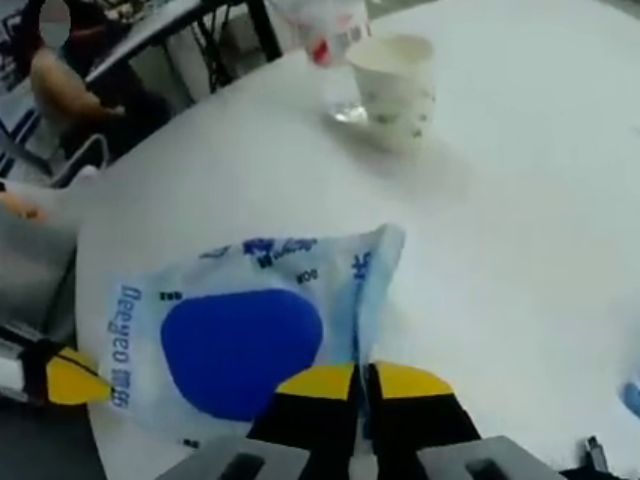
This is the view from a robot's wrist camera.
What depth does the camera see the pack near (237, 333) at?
~15.7 centimetres
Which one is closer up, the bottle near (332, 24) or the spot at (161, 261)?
the bottle near (332, 24)
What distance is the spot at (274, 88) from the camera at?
~38.0 centimetres
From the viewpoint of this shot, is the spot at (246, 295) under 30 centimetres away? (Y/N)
Y
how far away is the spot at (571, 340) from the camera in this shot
~13.3 centimetres
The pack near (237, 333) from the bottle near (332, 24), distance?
~22.6 centimetres
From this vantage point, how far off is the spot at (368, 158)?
~25.6 centimetres
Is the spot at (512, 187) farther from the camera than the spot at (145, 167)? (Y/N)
N
